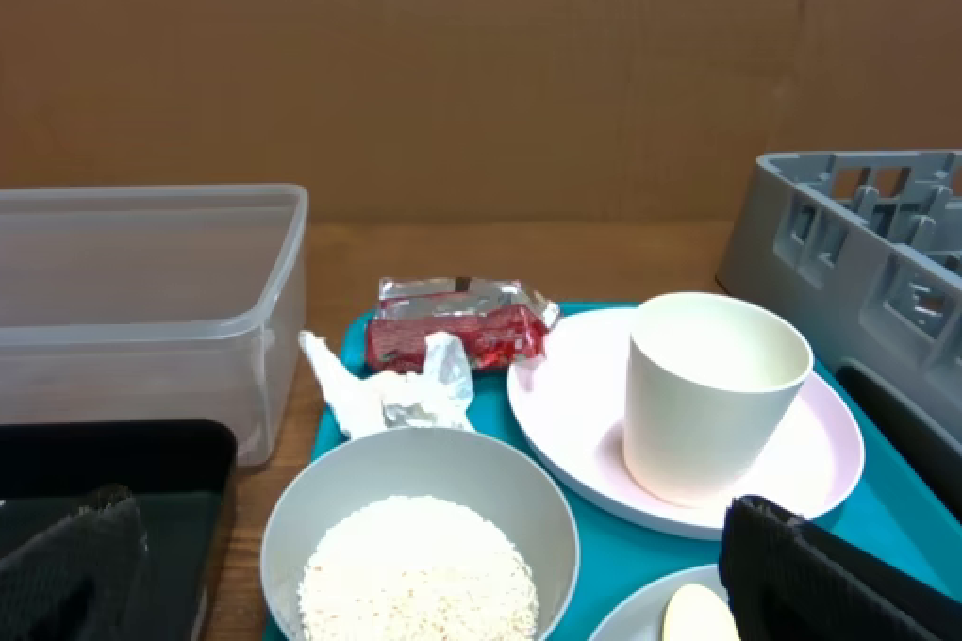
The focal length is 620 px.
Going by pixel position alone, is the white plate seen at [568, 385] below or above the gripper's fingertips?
In the 2D image, the white plate seen at [568, 385] is above the gripper's fingertips.
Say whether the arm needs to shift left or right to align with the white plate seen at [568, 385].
I'd say right.
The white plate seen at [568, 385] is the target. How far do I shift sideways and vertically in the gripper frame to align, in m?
You'd move 0.082 m to the right and 0.138 m down.
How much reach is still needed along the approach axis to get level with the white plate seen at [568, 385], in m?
About 0.244 m.
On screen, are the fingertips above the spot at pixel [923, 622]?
Yes.
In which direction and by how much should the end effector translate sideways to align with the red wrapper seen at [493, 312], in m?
0.036 m to the right.
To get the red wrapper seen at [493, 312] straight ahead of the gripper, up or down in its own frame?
For pointing at the red wrapper seen at [493, 312], the required vertical shift in gripper coordinates is down.
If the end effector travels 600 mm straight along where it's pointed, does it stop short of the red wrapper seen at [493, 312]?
no
